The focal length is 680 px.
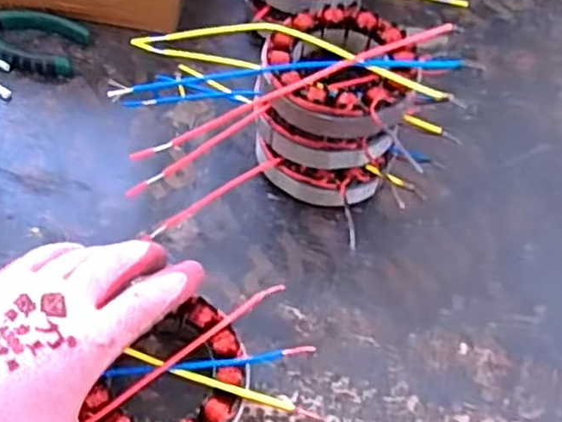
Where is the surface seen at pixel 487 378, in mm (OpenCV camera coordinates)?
(106, 87, 404)

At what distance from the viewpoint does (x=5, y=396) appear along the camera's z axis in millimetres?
271

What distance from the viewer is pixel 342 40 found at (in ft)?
1.35

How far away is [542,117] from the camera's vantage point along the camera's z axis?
0.51 metres

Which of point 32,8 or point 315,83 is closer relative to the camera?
point 315,83

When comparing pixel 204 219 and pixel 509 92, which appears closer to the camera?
pixel 204 219

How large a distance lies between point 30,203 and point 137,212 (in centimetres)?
7.0

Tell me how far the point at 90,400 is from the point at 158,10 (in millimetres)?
287

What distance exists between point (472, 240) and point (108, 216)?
0.23 m

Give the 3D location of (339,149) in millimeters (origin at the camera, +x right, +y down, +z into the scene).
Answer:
(31, -37, 400)

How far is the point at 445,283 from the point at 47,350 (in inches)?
9.52

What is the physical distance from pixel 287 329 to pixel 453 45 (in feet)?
0.90

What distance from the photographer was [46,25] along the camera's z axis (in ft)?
1.63

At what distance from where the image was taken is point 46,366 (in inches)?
11.14

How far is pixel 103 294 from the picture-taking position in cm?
31.8

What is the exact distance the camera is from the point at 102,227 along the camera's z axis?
42.2 centimetres

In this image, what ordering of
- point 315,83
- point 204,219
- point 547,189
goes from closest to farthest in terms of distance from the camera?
point 315,83 < point 204,219 < point 547,189

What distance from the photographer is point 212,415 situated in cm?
34.2

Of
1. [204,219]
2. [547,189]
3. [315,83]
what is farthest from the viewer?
[547,189]

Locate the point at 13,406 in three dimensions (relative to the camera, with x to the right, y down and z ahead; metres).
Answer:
(-0.109, 0.078, 0.272)

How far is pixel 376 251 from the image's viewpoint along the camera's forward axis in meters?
0.44

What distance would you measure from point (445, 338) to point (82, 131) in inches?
10.29
